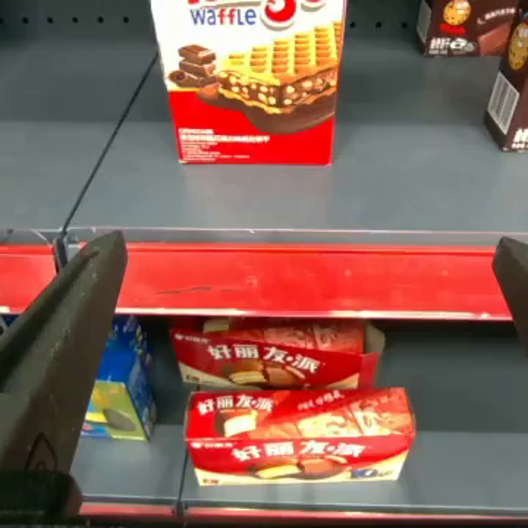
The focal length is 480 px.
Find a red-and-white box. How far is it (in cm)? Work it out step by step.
Pixel: (270, 437)
Edges: (187, 439), (414, 434)
Apparent size = √((414 − 187)² + (439 − 434)²) = 227 px
Actual size ≈ 23.6 cm
Distance = focal length × actual size / apparent size = 480 × 23.6 / 227 = 49.9 cm
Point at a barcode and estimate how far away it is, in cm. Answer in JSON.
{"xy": [505, 96], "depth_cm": 30.1}
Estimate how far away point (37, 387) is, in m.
0.076
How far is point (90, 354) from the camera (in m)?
0.098
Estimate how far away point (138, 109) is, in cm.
36.1
